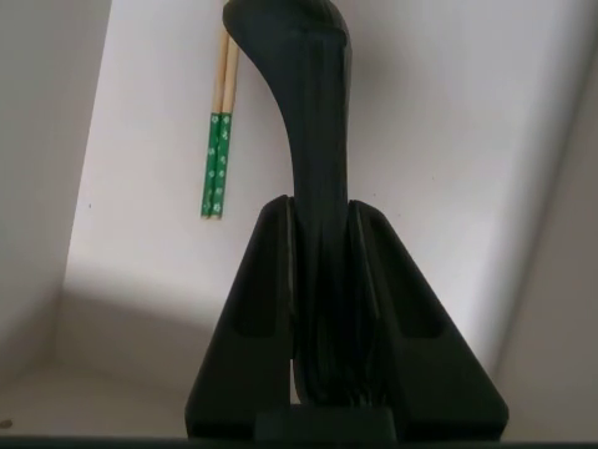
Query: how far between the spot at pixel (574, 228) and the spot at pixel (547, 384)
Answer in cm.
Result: Around 9.4 centimetres, point to point.
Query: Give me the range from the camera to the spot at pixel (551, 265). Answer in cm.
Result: Roughly 26.3 centimetres.
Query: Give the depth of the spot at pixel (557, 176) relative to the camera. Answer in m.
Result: About 0.281 metres from the camera.
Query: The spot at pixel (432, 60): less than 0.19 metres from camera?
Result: nope
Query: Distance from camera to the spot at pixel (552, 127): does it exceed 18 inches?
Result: nope
